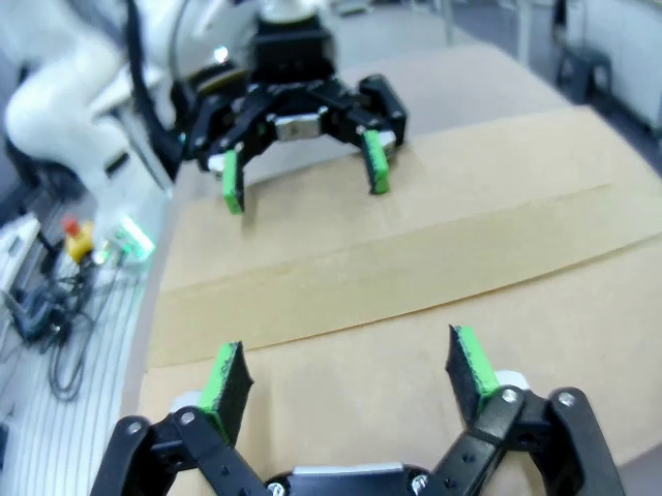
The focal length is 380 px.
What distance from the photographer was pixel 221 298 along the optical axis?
197 millimetres

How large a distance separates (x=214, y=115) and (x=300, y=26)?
0.097 m

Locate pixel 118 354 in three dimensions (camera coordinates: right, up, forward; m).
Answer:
(-0.314, -0.145, 0.463)

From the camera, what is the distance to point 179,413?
0.287ft

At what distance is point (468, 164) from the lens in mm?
247

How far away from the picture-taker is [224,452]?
0.248ft

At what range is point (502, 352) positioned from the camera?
140 mm

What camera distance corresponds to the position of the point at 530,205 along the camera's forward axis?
0.191 meters

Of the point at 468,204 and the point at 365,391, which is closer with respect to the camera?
the point at 365,391

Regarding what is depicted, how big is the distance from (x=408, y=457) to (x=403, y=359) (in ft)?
0.138

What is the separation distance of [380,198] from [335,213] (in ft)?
0.101

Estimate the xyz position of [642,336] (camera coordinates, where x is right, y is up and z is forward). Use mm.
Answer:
(135, -36, 122)

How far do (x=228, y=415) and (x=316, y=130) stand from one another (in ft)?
0.711

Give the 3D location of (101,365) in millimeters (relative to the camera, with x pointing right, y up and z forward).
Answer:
(-347, -165, 463)

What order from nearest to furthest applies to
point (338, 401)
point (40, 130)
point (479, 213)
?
point (338, 401) < point (479, 213) < point (40, 130)

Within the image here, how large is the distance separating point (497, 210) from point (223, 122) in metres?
0.212

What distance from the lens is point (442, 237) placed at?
0.628 feet

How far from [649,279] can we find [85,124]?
23.79 inches

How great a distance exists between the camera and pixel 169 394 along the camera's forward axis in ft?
0.530

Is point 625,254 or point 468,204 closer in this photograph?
point 625,254

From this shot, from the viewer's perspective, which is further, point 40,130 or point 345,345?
point 40,130

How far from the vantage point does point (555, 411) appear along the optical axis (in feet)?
0.252

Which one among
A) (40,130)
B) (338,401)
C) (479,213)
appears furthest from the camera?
(40,130)
